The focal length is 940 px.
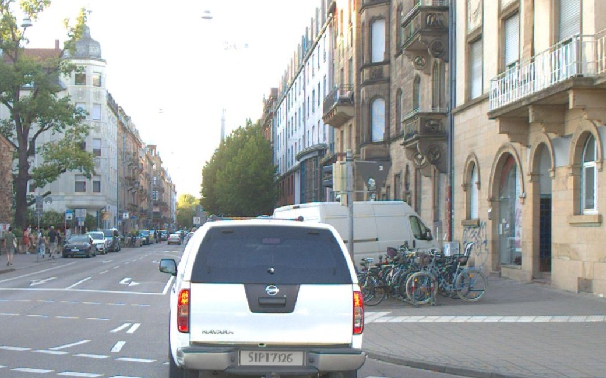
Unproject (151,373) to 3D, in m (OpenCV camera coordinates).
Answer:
(-1.79, 2.08, 10.98)

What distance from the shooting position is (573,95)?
21.0 meters

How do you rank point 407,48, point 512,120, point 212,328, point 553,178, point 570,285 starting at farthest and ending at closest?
point 407,48 → point 512,120 → point 553,178 → point 570,285 → point 212,328

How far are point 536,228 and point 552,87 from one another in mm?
5053

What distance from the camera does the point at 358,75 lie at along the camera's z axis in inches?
2072

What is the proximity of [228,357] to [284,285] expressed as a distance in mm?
775

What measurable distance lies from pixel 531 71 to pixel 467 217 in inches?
354

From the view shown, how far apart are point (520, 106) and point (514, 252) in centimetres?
616

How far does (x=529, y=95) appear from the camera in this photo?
23.3 metres

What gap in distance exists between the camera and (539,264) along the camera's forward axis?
84.3 ft

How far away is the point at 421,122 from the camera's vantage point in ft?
114

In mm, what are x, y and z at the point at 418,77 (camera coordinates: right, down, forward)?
(4776, -4447, 40076)

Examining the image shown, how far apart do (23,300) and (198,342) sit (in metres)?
16.2

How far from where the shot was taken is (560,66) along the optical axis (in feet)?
70.7

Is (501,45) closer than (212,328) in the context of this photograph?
No

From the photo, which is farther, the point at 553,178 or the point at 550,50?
the point at 553,178

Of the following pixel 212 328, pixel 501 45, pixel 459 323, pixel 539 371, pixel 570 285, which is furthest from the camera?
pixel 501 45

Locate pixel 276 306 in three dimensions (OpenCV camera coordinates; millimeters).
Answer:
(-232, 990, 8280)

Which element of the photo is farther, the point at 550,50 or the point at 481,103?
the point at 481,103

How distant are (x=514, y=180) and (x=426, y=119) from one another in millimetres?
5967

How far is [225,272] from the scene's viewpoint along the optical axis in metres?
8.31

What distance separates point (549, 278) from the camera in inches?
964

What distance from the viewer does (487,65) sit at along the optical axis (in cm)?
3011
